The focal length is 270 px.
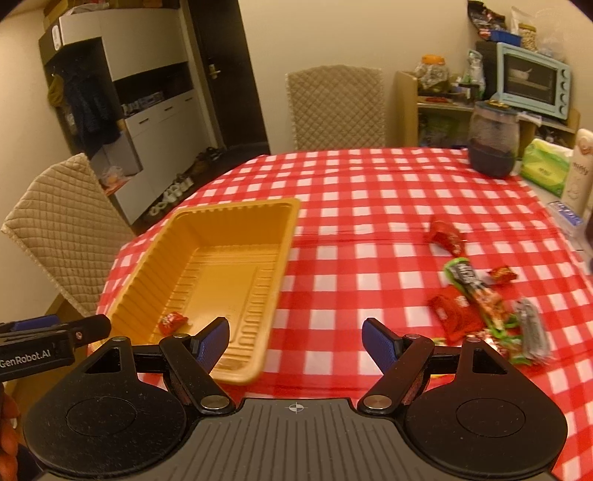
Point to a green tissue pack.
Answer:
(545, 167)

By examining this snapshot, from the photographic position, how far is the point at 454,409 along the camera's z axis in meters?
0.049

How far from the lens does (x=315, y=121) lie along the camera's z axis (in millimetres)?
1141

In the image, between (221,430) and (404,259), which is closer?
(221,430)

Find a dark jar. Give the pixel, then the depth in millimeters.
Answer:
(492,143), 440 millimeters

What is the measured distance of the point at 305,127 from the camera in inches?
45.73

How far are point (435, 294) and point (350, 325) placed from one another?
103mm

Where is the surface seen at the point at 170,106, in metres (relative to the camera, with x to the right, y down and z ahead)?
(-1.243, -1.479, 2.241)

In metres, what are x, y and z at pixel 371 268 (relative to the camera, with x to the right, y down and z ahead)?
(0.098, 0.016, 0.353)

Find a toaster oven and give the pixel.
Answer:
(534, 80)

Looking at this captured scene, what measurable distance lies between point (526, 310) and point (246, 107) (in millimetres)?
3272

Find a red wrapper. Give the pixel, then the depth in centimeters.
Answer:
[445, 233], 33.3 centimeters

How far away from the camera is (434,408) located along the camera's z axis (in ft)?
0.168

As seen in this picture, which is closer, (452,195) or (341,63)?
(452,195)

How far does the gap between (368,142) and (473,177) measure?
753mm

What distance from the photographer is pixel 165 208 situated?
2184 mm

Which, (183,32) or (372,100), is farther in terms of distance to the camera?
(183,32)

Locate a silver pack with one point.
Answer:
(532, 329)

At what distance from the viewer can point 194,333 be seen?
31.7 cm

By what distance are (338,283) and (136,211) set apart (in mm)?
2185

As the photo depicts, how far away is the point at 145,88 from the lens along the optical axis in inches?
78.74

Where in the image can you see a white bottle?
(578,174)

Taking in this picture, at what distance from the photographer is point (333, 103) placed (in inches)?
42.58
